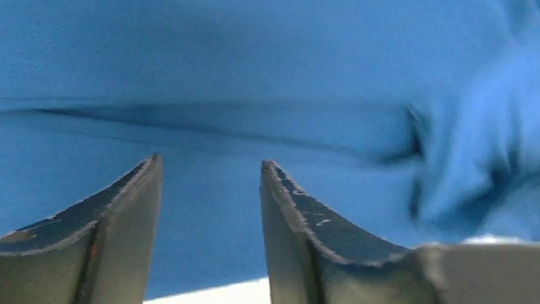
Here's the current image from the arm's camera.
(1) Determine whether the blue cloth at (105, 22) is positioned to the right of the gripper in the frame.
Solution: No
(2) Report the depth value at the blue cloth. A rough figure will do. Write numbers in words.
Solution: Seven inches
